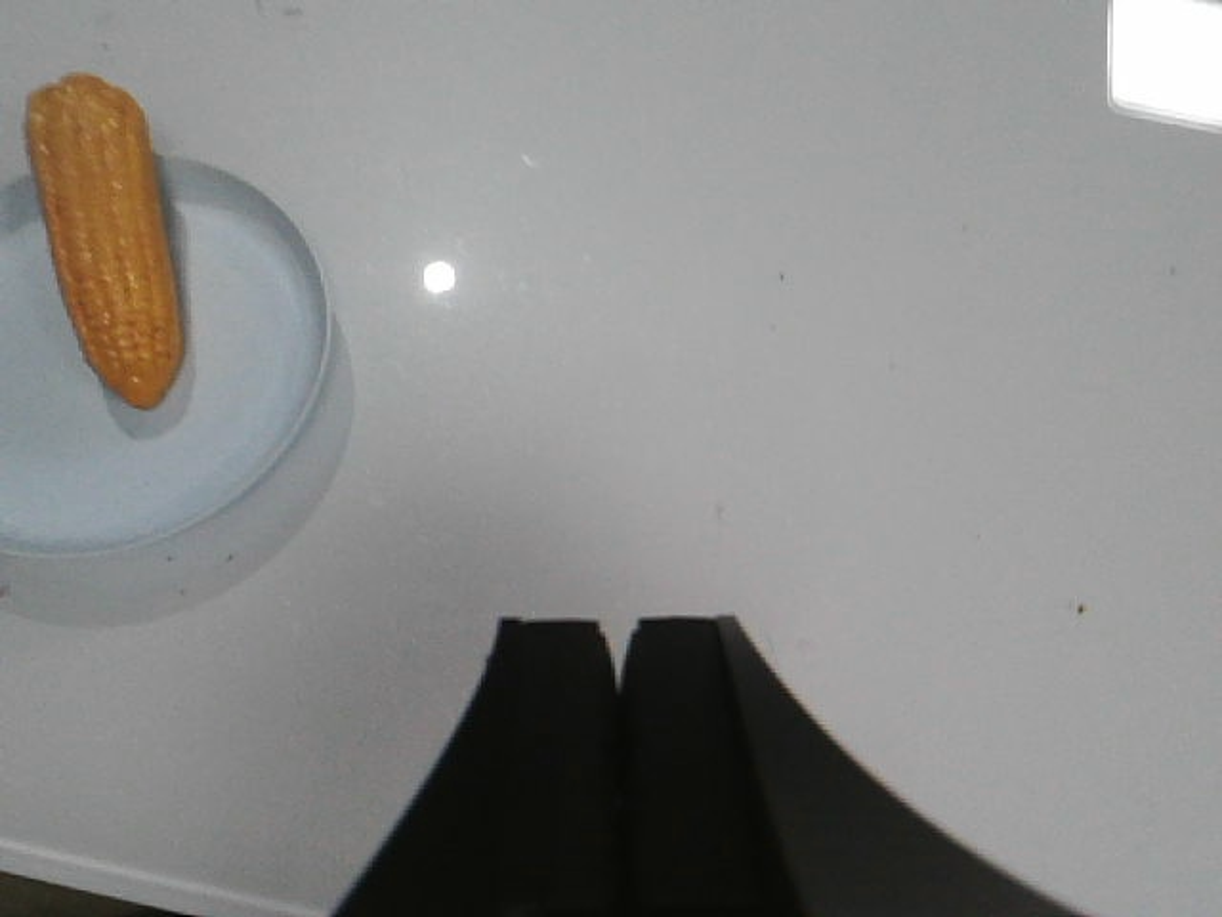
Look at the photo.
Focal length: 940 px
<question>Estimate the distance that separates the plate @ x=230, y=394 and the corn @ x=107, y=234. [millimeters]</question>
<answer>I'd say 78 mm.</answer>
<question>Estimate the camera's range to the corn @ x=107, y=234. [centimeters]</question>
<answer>That's 37.8 cm.</answer>
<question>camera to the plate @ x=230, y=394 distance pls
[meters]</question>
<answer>Looks like 0.405 m.</answer>
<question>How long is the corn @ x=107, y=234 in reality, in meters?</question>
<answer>About 0.140 m, I think.</answer>
